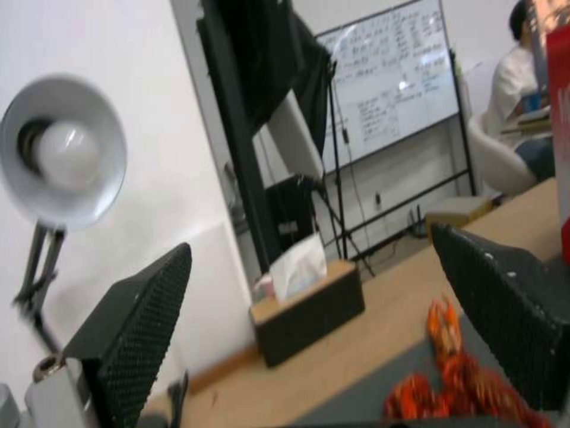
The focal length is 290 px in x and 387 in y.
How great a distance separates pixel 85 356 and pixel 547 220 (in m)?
0.843

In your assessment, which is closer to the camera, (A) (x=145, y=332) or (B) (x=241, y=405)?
(A) (x=145, y=332)

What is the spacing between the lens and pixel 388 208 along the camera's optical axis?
2.979 m

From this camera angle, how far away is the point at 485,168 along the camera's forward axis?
6.717 ft

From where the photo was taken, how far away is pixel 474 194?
2.987 meters

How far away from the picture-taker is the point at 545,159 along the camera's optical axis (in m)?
1.654

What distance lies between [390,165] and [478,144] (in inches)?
36.31

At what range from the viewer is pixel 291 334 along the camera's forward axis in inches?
22.17

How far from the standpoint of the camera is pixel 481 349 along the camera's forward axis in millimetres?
409

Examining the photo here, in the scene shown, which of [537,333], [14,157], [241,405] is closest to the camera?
[537,333]

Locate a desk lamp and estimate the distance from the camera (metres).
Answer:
[59,148], 0.309 metres

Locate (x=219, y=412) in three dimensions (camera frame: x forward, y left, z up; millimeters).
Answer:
(514, 115, -261)

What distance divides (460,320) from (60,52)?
0.802m

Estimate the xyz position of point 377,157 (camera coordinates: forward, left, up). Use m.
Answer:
(2.888, -0.933, 0.442)

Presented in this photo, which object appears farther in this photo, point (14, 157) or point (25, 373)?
point (25, 373)

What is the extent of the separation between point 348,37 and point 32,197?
2.639m

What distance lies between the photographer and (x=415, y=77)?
8.882ft

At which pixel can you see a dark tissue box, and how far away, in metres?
(308, 302), 0.565 metres

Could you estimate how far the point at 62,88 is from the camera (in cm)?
29.2
